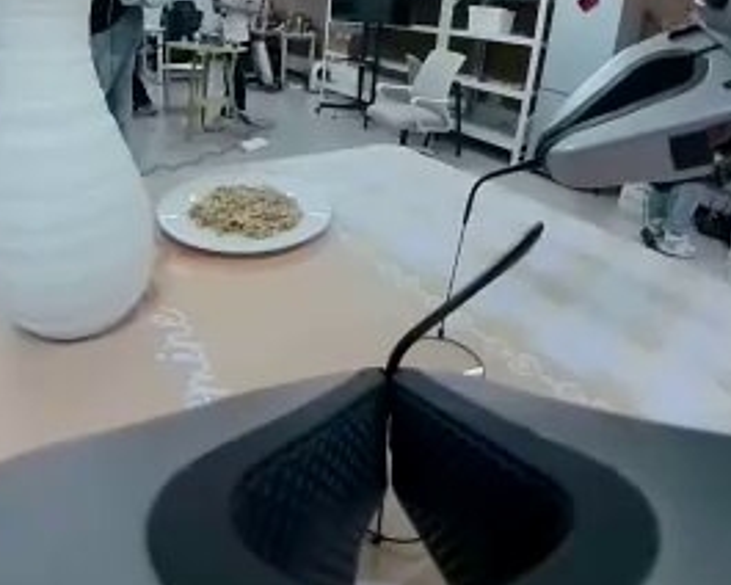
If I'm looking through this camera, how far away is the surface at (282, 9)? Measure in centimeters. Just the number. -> 461.7
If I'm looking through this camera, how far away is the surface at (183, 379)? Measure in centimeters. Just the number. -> 21.7
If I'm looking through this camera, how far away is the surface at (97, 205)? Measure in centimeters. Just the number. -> 18.9
